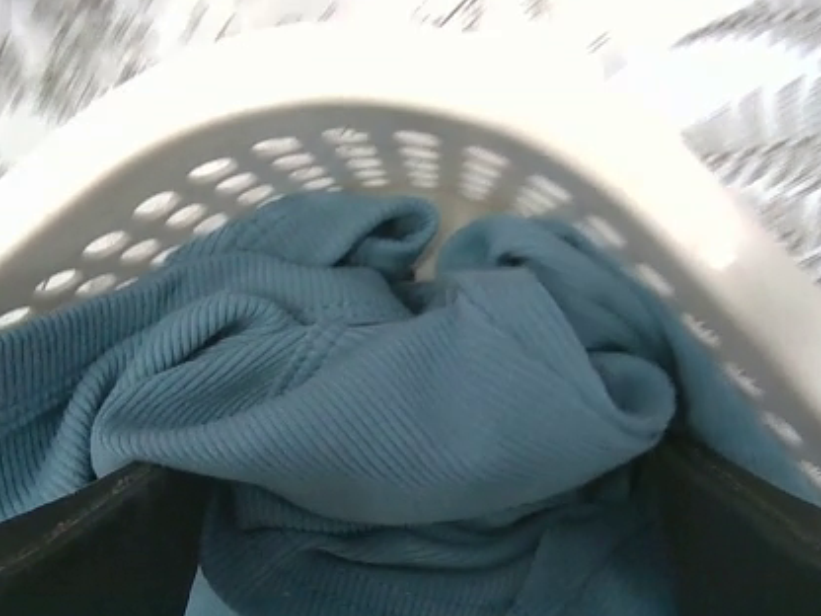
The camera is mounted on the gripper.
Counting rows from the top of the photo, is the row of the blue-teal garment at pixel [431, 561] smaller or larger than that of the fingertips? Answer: The row number is larger for the blue-teal garment at pixel [431, 561].
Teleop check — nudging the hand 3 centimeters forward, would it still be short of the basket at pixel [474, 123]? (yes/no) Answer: no
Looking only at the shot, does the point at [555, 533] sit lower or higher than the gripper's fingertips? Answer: The point at [555, 533] is lower in the shot.
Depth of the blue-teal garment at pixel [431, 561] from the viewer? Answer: 13.9 centimeters or so.
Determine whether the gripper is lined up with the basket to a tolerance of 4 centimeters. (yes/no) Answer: no
